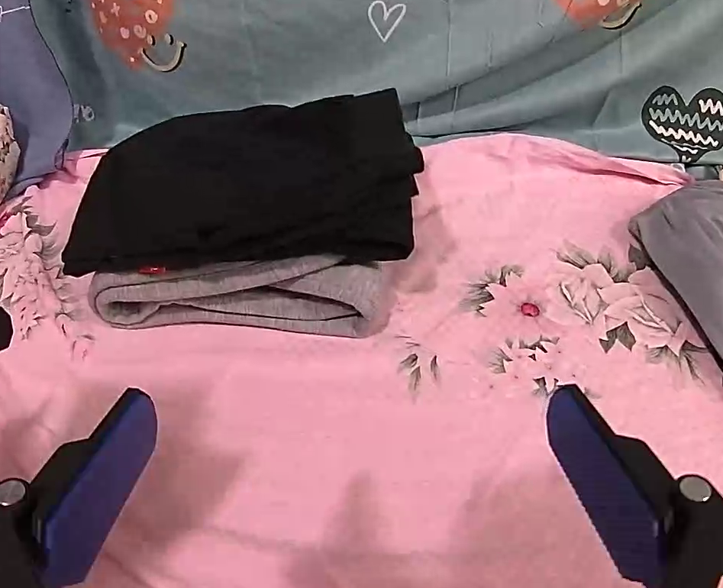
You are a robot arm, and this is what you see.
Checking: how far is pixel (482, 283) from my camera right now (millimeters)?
approx. 381 millimeters
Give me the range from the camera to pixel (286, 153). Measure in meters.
approx. 0.332 meters
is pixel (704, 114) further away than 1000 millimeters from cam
no
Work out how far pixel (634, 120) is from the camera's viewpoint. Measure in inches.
approx. 20.4 inches
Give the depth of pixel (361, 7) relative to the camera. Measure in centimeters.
approx. 46.1 centimeters
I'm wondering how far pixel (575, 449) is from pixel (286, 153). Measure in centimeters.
approx. 29.3 centimeters
